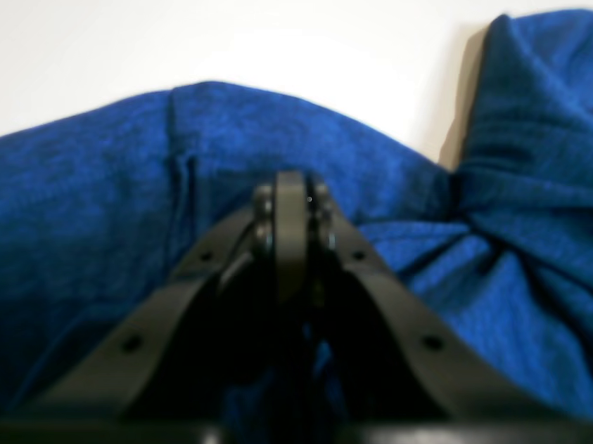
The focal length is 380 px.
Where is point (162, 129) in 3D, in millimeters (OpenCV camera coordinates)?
(-44, -30, 122)

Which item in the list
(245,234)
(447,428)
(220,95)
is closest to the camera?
(447,428)

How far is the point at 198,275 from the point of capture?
0.079 m

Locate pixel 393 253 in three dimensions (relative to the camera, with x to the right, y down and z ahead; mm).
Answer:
(31, 10, 126)

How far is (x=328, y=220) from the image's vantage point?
3.82 inches

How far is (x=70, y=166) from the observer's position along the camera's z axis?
4.63 inches

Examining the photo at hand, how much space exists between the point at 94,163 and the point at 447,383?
115 mm

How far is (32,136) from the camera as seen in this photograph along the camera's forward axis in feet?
0.383

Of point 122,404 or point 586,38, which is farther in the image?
point 586,38

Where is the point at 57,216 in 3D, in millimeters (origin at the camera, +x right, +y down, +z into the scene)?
(-73, -2, 115)

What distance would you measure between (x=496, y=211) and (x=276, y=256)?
0.264ft

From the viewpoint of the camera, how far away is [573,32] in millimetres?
150

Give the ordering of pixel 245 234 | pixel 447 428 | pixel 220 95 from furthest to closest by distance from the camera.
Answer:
1. pixel 220 95
2. pixel 245 234
3. pixel 447 428

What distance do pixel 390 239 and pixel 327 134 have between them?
4.3cm

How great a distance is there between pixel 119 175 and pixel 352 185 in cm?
7.6

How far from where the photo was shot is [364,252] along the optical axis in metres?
0.088

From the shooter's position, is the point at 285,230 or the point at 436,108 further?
the point at 436,108

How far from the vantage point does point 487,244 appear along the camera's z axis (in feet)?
0.430

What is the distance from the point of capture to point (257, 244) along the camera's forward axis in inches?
3.66

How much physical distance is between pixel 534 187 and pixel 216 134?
104mm

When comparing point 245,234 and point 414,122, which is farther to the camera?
point 414,122

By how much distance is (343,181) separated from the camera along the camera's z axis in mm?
131

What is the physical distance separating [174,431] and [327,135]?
11.2 cm
